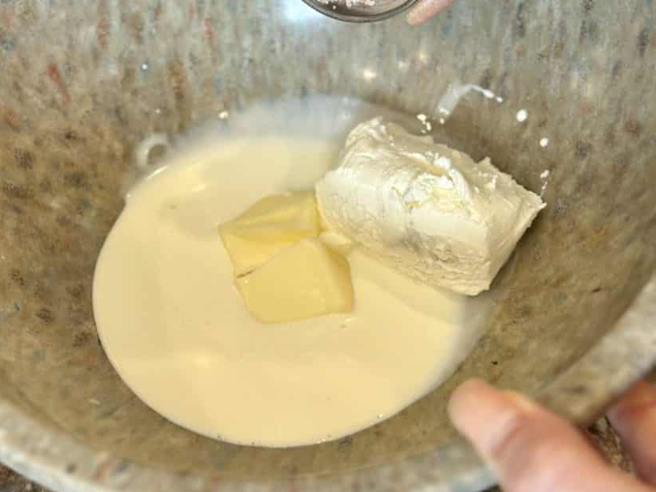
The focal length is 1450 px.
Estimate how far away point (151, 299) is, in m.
0.56
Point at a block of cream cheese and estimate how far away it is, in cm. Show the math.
Location: (424, 207)
Opposite edges: (331, 170), (515, 243)
Size in pixels = √((515 - 331)² + (243 - 170)²) = 198 px
Real size ≈ 7.6 cm
Depth = focal length · real size / size in pixels = 1450 · 7.6 / 198 = 55.7 cm
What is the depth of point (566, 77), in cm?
55.5
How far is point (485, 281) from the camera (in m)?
0.55
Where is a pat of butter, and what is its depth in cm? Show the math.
Location: (298, 285)
Opposite edges: (241, 296), (350, 273)
Size in pixels = √((350 - 241)² + (296 - 273)²) = 111 px
Real size ≈ 4.2 cm
Depth = focal length · real size / size in pixels = 1450 · 4.2 / 111 = 54.9 cm
